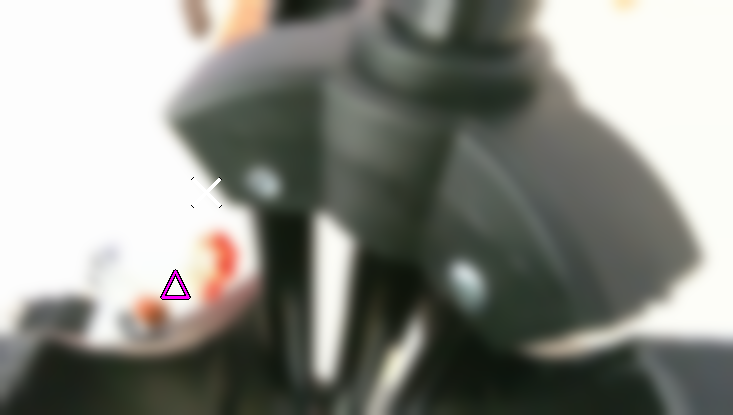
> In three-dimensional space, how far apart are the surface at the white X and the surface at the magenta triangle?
approximately 5.1 in
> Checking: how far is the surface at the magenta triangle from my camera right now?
approximately 18.5 in
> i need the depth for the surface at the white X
approximately 17.5 in
